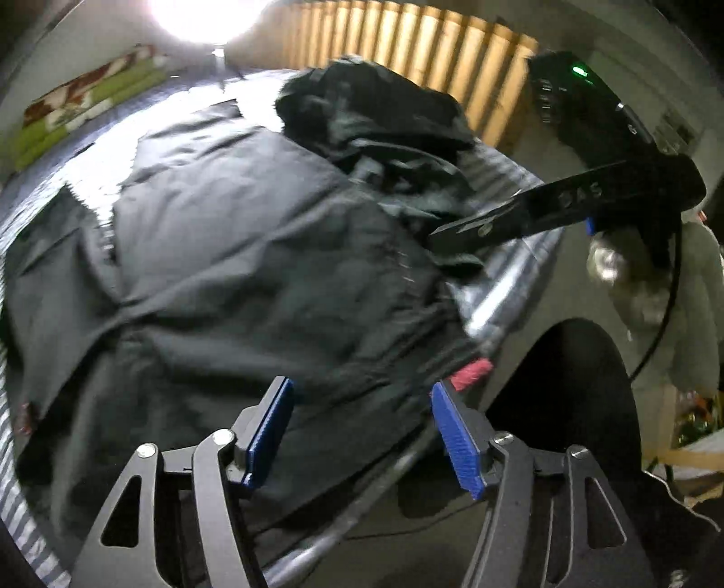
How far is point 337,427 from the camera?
0.547 ft

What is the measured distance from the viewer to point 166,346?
7.18 inches

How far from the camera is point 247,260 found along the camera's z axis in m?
0.23

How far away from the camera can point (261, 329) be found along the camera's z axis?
19.8cm

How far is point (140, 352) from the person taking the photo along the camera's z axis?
0.18m

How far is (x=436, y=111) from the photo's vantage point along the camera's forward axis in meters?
0.32

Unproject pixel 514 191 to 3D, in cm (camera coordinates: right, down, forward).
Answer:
(23.0, -17.7, 36.0)

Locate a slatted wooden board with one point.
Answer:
[430,50]

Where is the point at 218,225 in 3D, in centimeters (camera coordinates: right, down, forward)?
(-14.5, -8.1, 24.5)

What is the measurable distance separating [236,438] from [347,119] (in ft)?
1.16

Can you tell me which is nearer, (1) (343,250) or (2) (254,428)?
(2) (254,428)

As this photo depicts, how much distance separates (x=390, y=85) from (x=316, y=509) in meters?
0.46

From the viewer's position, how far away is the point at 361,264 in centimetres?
23.3

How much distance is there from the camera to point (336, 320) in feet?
0.68

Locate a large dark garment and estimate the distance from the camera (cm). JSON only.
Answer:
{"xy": [254, 253], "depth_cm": 23.2}

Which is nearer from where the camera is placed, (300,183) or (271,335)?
(271,335)

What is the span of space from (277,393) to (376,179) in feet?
0.80

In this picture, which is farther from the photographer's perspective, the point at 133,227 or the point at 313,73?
the point at 313,73

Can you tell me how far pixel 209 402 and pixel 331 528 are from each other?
118 mm
